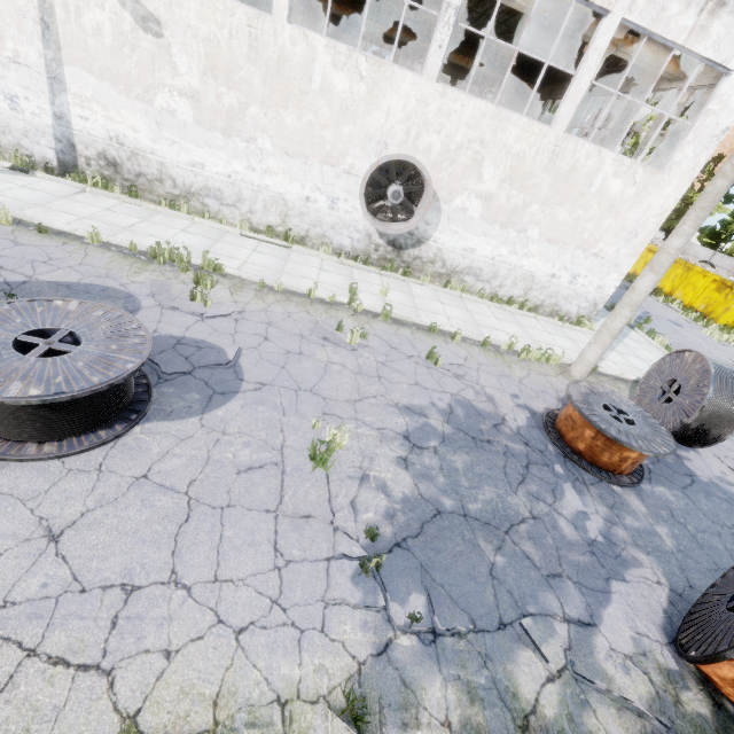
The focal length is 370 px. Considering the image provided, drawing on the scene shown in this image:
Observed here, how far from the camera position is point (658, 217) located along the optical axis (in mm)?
12250

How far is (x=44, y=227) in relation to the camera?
312 inches

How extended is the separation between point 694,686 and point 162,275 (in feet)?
35.0

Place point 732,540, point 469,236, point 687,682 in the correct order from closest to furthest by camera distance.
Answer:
1. point 687,682
2. point 732,540
3. point 469,236

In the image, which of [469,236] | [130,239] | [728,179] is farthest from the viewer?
[469,236]

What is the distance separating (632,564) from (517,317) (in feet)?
30.0

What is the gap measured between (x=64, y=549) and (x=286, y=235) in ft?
34.5

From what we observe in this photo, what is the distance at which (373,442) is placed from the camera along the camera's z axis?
5805 mm

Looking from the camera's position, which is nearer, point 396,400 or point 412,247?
point 396,400

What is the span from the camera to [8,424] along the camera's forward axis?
395cm

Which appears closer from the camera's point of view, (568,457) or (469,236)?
(568,457)

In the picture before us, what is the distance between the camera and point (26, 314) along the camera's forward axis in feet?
14.9

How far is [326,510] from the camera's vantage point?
4.53m

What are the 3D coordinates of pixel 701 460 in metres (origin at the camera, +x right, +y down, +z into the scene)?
(7.73, 2.16, 8.48)

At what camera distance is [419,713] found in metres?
3.23

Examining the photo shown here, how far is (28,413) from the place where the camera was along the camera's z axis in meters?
3.90

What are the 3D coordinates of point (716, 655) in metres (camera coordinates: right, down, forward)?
(3.42, 2.83, 3.60)

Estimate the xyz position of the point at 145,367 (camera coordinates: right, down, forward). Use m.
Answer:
(-3.42, 0.01, 5.65)

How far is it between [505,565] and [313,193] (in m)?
11.1

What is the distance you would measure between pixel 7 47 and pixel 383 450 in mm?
13925

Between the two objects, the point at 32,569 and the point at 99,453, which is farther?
the point at 99,453

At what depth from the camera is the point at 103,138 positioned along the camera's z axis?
10578 mm

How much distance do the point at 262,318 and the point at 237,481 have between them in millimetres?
4168
